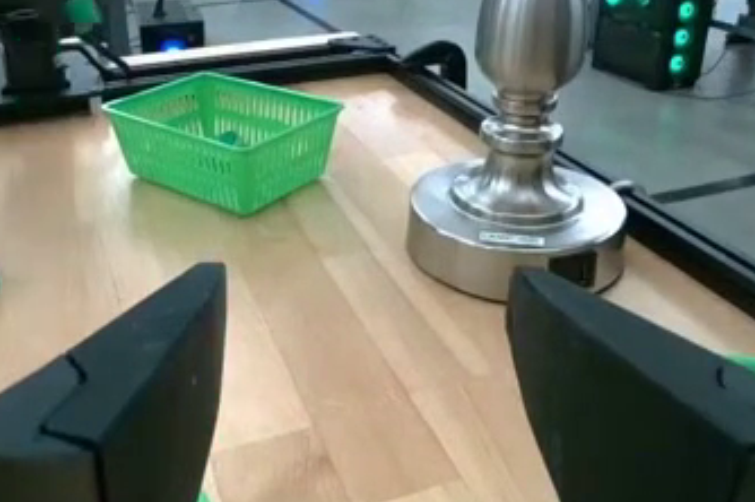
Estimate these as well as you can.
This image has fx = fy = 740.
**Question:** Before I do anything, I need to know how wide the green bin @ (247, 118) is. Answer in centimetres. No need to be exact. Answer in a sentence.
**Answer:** The green bin @ (247, 118) is roughly 16 cm across.

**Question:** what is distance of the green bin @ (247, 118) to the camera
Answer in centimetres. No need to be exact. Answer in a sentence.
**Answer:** In camera coordinates, the green bin @ (247, 118) has a depth of 60 cm.

